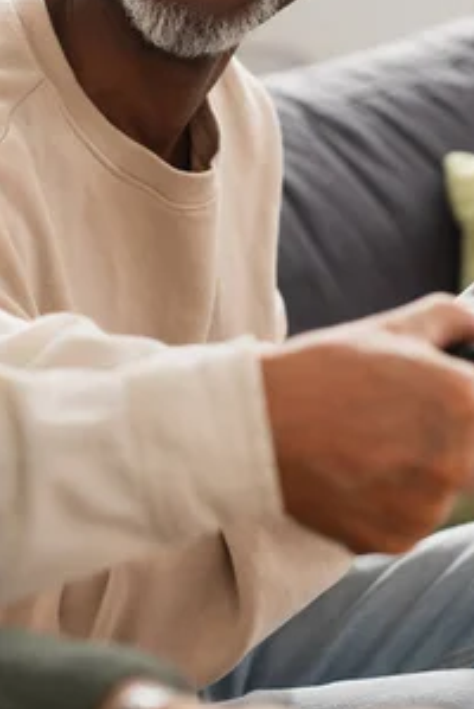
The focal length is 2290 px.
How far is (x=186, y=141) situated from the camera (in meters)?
1.83

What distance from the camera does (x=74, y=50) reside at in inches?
68.0

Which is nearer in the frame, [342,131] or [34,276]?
[34,276]

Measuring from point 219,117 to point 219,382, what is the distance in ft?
2.98

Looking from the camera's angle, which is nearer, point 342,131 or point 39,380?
point 39,380

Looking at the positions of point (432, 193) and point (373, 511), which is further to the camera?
point (432, 193)

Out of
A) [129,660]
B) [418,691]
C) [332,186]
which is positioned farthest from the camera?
[332,186]

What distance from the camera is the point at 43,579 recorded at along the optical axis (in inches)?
41.9

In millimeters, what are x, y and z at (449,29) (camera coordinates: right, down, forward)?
(257, -394, 2758)

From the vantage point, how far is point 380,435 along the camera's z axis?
101cm

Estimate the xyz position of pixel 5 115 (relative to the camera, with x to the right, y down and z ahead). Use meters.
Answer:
(-0.16, -0.17, 1.60)

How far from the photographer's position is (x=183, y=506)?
1032 mm

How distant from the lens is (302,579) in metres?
1.50

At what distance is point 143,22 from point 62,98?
10 centimetres

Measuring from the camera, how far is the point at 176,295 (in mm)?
1725

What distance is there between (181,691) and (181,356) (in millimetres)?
170

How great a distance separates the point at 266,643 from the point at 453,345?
720 mm

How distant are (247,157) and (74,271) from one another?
0.33m

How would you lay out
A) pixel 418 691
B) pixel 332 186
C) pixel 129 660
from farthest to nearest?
pixel 332 186 → pixel 418 691 → pixel 129 660

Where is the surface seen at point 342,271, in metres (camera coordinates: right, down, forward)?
(0.11, -0.09, 2.34)

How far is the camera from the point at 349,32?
11.2 ft

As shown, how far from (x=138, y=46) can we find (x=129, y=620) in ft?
1.50

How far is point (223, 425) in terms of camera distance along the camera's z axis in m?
1.01
